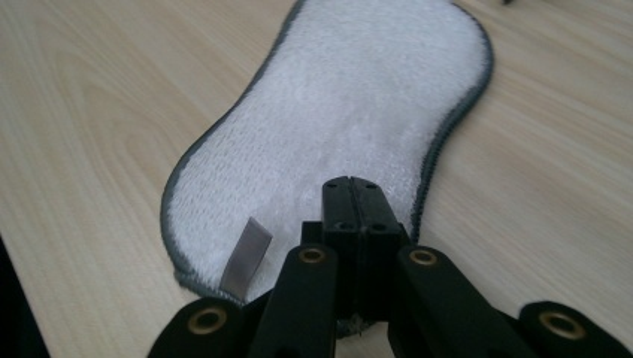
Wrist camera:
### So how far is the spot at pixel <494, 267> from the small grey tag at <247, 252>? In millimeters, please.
89 millimetres.

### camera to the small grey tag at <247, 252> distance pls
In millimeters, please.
114 millimetres.

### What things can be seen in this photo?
A black gripper, a white fuzzy pad with a dark edge and a small grey tag, and a light wood-look surface.

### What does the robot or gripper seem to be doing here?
Reaching for or handling a cleaning pad.

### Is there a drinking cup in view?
No, there isn't.

